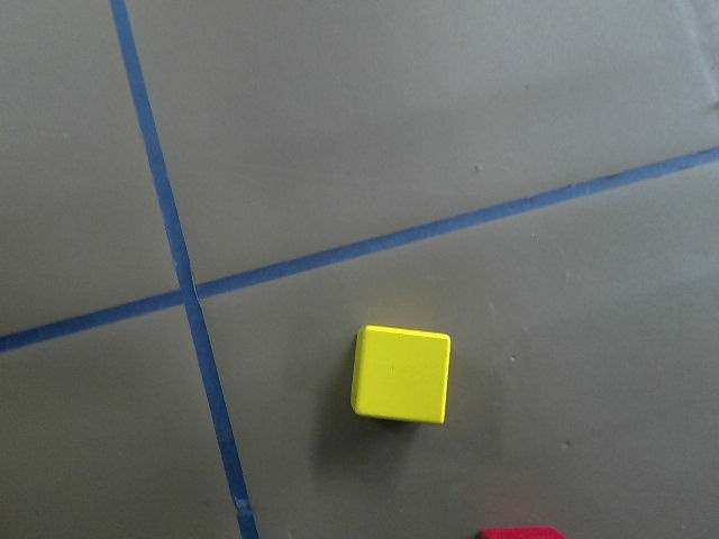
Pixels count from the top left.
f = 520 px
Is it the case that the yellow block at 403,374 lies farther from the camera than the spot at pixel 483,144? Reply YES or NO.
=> NO.
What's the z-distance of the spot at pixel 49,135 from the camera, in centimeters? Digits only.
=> 33.6
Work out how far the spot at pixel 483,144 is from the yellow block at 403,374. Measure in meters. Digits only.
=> 0.174
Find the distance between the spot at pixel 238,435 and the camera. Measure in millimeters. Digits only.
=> 322
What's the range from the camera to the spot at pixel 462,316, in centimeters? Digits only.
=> 34.3
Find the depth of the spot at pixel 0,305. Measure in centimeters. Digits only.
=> 32.0
